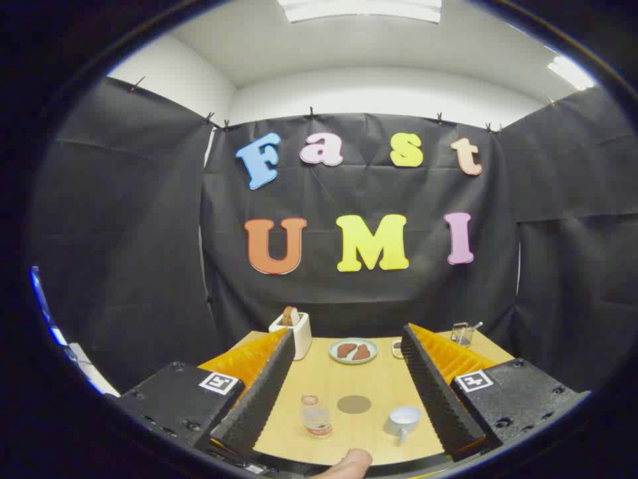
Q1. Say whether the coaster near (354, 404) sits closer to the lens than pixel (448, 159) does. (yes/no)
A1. yes

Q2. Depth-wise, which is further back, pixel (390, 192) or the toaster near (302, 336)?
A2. pixel (390, 192)

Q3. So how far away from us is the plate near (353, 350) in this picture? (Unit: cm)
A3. 74

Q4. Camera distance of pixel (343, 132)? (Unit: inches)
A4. 43

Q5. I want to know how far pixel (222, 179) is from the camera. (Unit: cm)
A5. 112

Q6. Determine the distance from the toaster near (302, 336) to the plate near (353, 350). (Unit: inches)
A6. 8

